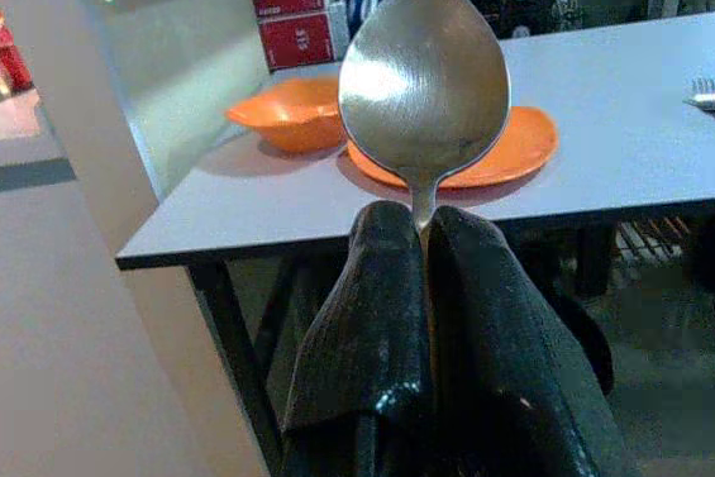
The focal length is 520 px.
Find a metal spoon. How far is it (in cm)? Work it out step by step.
Pixel: (423, 91)
Edge pixels: (356, 147), (494, 36)
Size in pixels = sqrt((494 - 356)^2 + (147 - 36)^2) = 177 px
Physical size ≈ 4.4 cm
Depth = focal length * physical size / size in pixels = 520 * 4.4 / 177 = 12.9 cm
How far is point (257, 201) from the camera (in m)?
0.524
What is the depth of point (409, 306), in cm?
6.6
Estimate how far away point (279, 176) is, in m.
0.568
